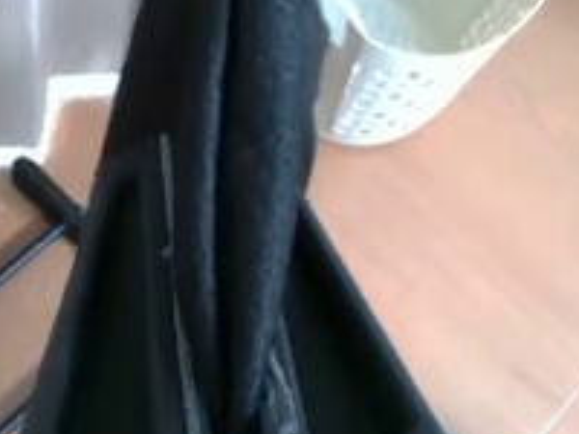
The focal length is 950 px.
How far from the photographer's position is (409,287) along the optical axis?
1.450 m

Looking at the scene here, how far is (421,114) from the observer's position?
1.413m

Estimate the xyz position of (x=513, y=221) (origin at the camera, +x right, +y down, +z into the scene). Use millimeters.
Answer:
(340, 6, 1543)

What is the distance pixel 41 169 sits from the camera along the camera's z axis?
1343mm

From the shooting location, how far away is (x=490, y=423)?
4.573 ft

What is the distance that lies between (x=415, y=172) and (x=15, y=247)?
0.637 meters

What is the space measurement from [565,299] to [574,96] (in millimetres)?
369

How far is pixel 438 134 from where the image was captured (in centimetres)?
157.6

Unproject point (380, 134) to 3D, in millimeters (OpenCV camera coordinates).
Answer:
(131, -125, 1460)

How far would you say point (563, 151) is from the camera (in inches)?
63.79

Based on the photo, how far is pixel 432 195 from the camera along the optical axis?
5.008 ft

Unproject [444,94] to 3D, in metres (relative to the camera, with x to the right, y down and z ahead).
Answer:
(0.209, -0.172, 1.364)

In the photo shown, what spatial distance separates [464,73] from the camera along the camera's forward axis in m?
1.309

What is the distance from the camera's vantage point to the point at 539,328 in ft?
4.849
